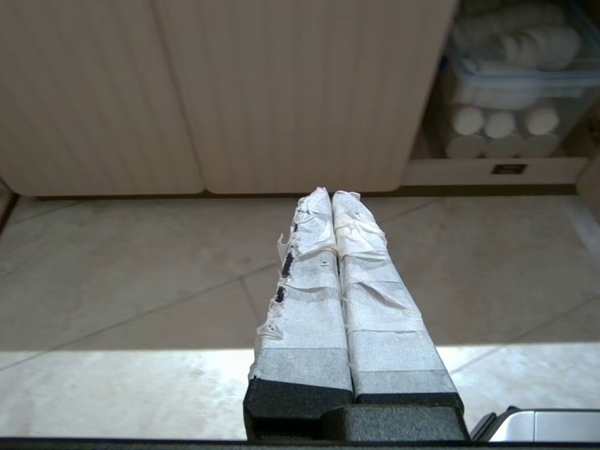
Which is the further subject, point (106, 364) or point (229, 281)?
point (229, 281)

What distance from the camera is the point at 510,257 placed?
2.783 ft

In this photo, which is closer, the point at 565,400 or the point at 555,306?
the point at 565,400

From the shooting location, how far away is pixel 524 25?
82.8 cm

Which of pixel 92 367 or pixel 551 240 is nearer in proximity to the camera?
pixel 92 367

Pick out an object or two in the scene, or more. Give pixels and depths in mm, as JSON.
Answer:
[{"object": "floor", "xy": [83, 282], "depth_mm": 808}]

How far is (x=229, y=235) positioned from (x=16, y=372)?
45.2cm

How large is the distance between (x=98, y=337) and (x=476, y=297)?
71.9 centimetres

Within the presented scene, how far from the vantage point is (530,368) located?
0.712 m

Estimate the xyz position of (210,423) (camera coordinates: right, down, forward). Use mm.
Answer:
(-145, 324, 659)

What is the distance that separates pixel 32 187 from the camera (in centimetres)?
85.4

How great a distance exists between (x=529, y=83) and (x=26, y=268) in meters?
1.025

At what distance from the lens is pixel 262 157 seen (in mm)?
792

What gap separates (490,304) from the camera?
0.785 metres

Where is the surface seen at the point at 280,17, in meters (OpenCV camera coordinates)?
(-0.027, -0.286, 0.566)

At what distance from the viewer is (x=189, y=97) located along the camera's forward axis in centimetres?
67.0

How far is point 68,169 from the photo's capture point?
80.6cm

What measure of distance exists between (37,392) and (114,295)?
202 mm
